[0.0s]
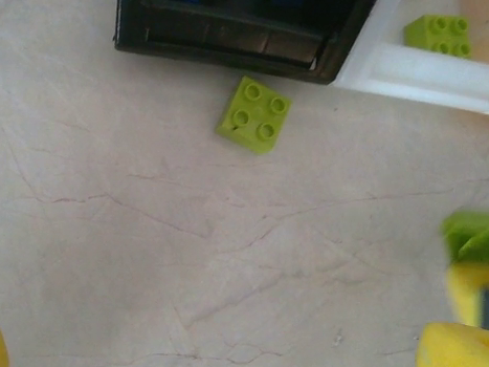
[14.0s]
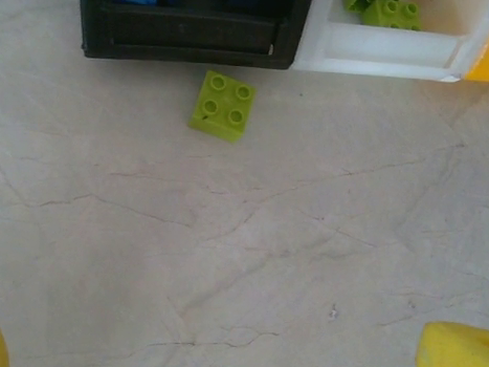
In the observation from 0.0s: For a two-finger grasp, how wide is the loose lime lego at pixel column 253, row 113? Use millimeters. 33 millimetres
